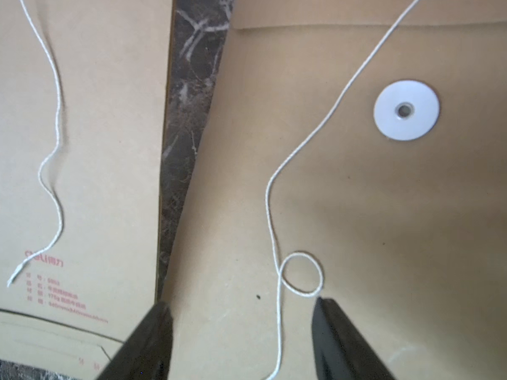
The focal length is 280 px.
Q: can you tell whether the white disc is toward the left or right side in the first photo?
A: right
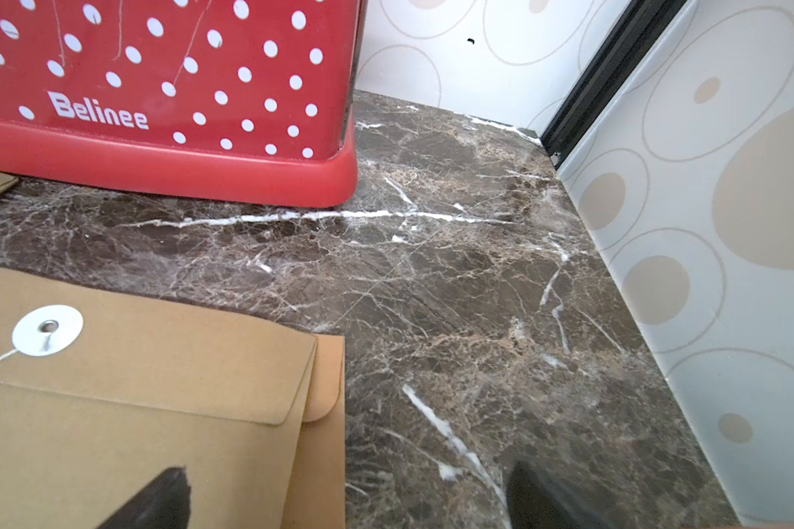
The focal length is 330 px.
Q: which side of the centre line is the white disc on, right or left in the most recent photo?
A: left
